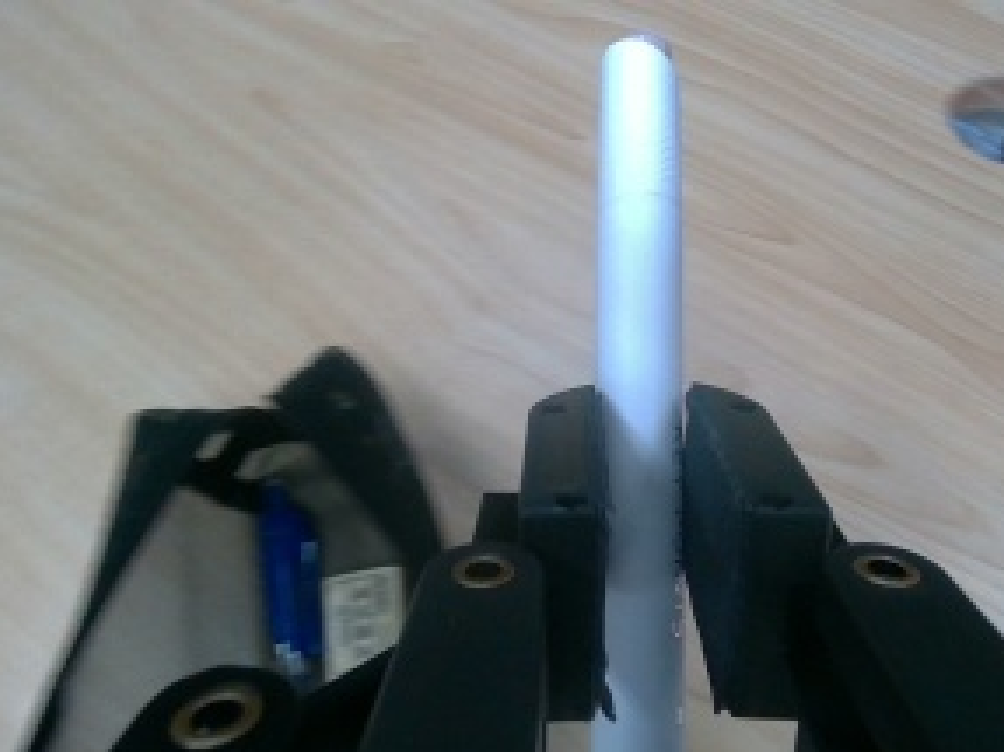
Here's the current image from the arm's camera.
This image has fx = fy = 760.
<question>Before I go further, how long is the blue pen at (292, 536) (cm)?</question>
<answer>5.8</answer>
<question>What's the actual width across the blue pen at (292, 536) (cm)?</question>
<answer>1.8</answer>
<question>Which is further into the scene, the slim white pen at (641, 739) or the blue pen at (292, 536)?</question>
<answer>blue pen</answer>
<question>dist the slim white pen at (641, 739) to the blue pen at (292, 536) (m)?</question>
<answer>0.183</answer>
